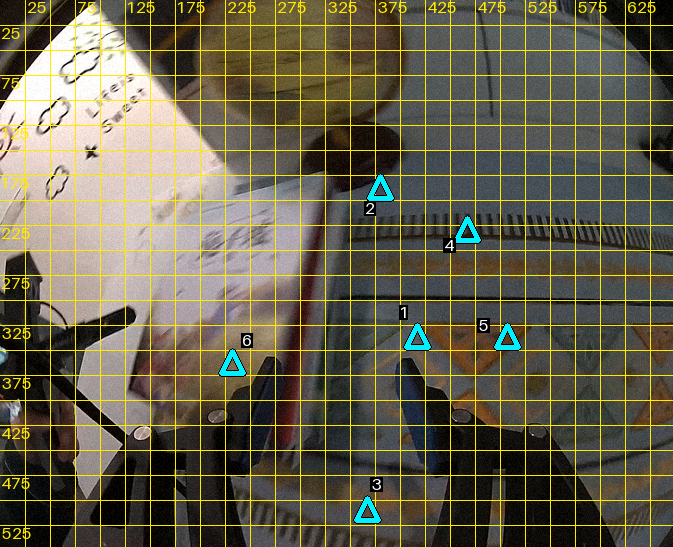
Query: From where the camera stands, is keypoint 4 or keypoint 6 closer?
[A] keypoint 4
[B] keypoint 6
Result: [B] keypoint 6
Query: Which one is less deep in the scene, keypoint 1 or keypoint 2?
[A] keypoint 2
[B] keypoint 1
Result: [B] keypoint 1
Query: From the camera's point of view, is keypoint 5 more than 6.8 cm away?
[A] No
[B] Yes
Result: [B] Yes
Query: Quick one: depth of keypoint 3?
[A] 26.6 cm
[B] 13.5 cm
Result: [B] 13.5 cm
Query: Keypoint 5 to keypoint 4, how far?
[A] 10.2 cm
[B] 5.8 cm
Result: [A] 10.2 cm
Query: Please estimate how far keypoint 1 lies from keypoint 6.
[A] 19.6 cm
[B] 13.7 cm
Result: [B] 13.7 cm
